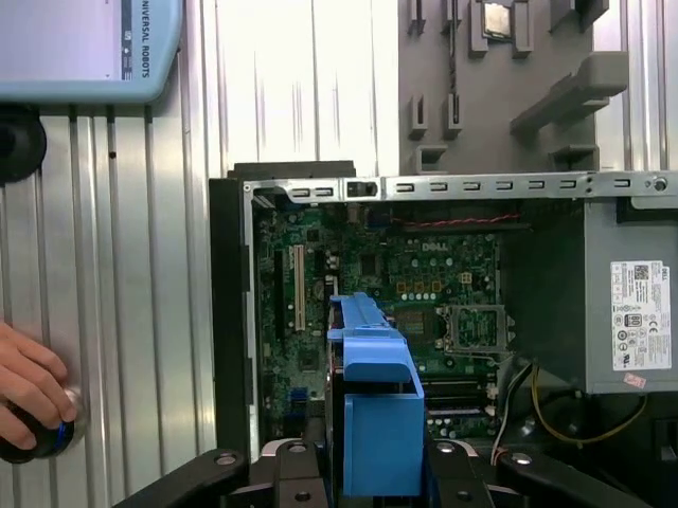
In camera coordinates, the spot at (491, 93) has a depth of 44.4 cm.
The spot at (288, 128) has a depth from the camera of 45.1 cm.
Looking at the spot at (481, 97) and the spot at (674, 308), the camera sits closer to the spot at (674, 308).
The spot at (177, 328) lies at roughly 45.1 cm from the camera.
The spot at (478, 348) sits 43.2 cm from the camera.
